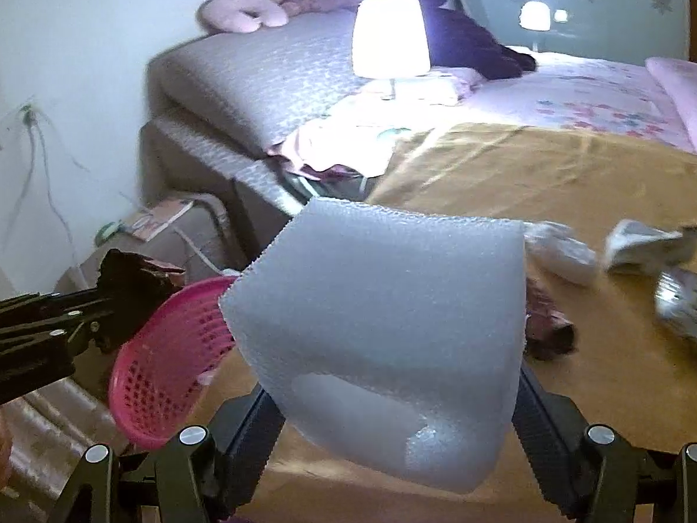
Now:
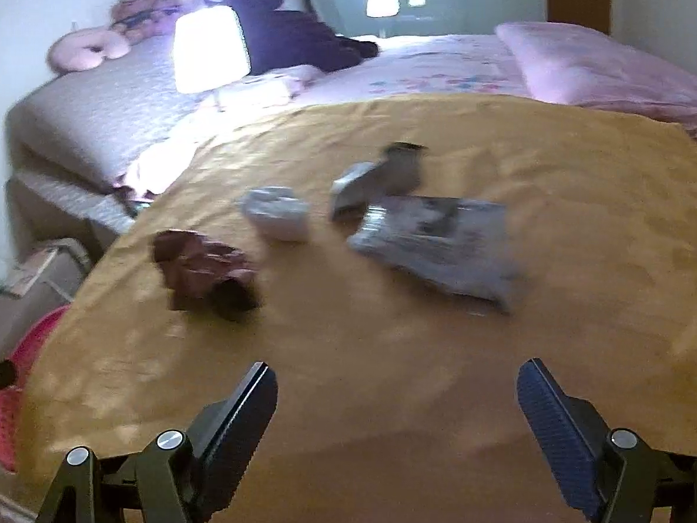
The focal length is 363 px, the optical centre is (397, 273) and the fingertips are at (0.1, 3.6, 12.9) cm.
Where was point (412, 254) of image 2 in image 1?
out of view
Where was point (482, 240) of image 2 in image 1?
out of view
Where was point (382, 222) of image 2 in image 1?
[678, 293]
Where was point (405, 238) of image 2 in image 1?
out of view
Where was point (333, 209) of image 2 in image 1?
[611, 261]
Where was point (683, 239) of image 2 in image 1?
out of view
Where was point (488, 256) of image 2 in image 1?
out of view
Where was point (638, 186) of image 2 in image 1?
out of view
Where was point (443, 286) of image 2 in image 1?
out of view
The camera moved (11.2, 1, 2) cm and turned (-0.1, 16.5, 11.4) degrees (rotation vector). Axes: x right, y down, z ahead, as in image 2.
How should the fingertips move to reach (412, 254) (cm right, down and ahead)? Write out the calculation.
Match in image 1: out of view, so can't triangulate
Estimated depth: about 16.6 cm
Right of the camera = (x - centre x) * depth / focal length = (412 - 397) * 16.6 / 363 = 0.7 cm
Down from the camera = (y - centre y) * depth / focal length = (254 - 273) * 16.6 / 363 = -0.9 cm
Offset = (right, down, depth) - fingertips = (0.7, -0.9, 16.6) - (0.1, 3.6, 12.9) = (0.6, -4.5, 3.7) cm
Between the fingers? no
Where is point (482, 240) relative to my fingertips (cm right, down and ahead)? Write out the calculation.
Match in image 1: out of view, so can't triangulate
Estimated depth: about 16.0 cm
Right of the camera = (x - centre x) * depth / focal length = (482 - 397) * 16.0 / 363 = 3.7 cm
Down from the camera = (y - centre y) * depth / focal length = (240 - 273) * 16.0 / 363 = -1.5 cm
Offset = (right, down, depth) - fingertips = (3.7, -1.5, 16.0) - (0.1, 3.6, 12.9) = (3.6, -5.1, 3.1) cm
Between the fingers? no
